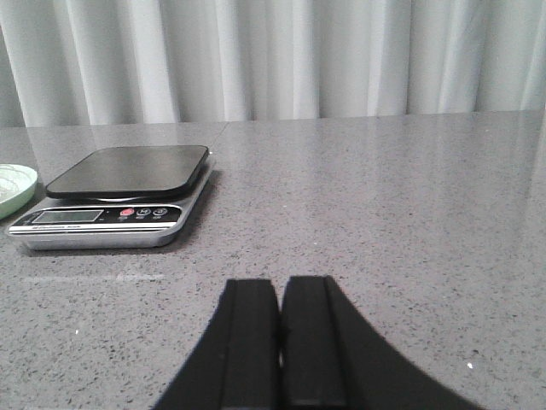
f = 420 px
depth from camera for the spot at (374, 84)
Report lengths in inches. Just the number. 29.9
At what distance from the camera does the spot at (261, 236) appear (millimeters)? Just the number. 363
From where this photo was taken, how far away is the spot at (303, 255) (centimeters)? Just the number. 33.0
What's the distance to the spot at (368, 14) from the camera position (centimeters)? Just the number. 71.4
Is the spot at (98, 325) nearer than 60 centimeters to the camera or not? Yes
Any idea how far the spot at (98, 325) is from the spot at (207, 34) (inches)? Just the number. 24.0
